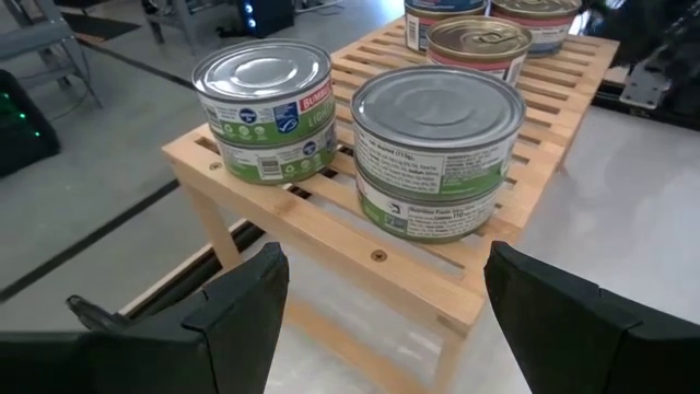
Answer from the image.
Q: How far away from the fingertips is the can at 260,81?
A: approximately 146 millimeters
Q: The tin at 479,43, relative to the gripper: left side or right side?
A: right
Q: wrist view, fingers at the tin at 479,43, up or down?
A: up
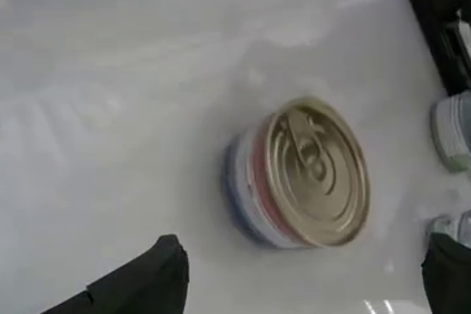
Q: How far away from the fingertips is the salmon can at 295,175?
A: approximately 118 millimeters
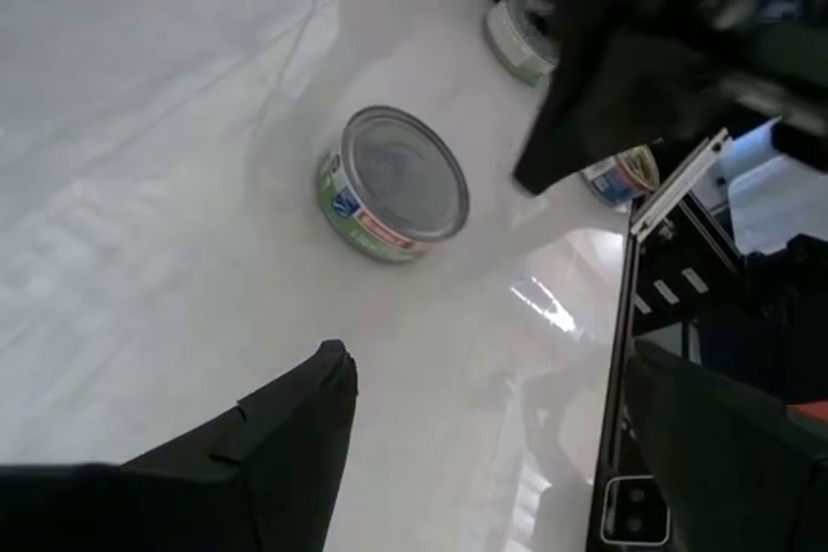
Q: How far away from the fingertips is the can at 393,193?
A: approximately 172 millimeters
